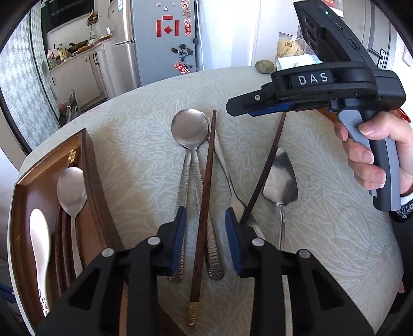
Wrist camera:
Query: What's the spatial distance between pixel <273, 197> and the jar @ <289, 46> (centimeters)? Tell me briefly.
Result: The vector from pixel <273, 197> to the jar @ <289, 46> has a length of 46.9 cm.
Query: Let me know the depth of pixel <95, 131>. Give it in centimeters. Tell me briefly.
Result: From the viewpoint of this photo, pixel <95, 131> is 21.3 cm away.
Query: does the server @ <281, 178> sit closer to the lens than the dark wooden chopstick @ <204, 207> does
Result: no
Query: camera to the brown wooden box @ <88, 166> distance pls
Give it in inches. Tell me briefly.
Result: The distance from the camera to the brown wooden box @ <88, 166> is 5.3 in.
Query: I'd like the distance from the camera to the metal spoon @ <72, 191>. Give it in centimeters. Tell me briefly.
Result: From where the picture was taken, the metal spoon @ <72, 191> is about 11.4 cm away.
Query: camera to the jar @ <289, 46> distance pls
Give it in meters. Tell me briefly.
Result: The jar @ <289, 46> lies at roughly 0.312 m from the camera.
